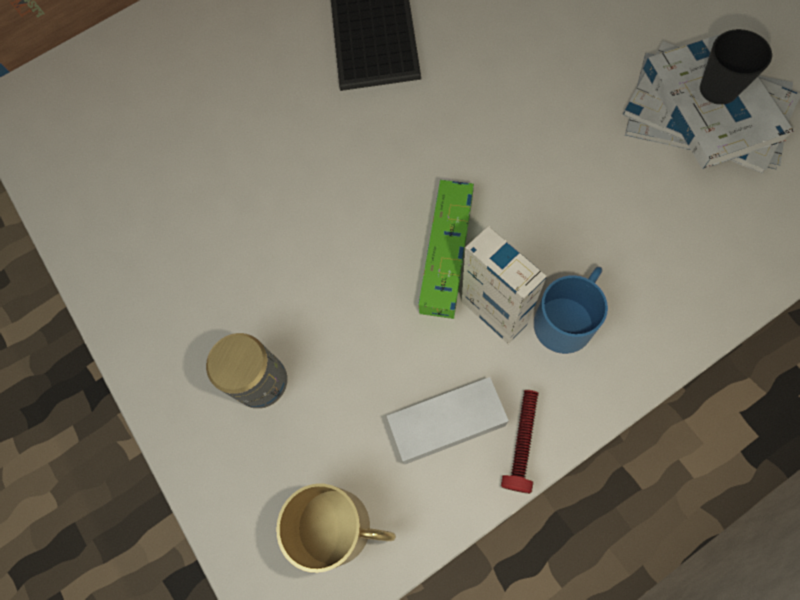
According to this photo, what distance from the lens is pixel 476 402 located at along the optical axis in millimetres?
772

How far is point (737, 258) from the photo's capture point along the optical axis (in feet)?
2.815

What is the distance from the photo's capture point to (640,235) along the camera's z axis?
87.9cm

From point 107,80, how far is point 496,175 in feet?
2.168

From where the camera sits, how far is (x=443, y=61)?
1.004 meters

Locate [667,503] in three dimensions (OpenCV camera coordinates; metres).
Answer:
(0.600, 0.457, 1.409)

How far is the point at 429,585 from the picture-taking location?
1.386 meters

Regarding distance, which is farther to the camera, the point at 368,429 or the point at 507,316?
the point at 368,429

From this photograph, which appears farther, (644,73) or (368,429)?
(644,73)

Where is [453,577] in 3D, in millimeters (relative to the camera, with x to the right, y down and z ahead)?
(118, 613, 1388)

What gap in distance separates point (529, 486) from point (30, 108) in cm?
97.2

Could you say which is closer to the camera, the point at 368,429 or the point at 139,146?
the point at 368,429

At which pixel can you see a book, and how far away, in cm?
[707,119], 88.1 cm

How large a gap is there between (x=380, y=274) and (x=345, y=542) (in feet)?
1.166

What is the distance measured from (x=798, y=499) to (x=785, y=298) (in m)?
0.628

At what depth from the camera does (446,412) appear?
30.34 inches

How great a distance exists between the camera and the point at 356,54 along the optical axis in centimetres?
99.9

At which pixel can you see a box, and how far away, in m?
(500, 284), 0.693 m

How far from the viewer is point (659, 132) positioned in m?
0.919
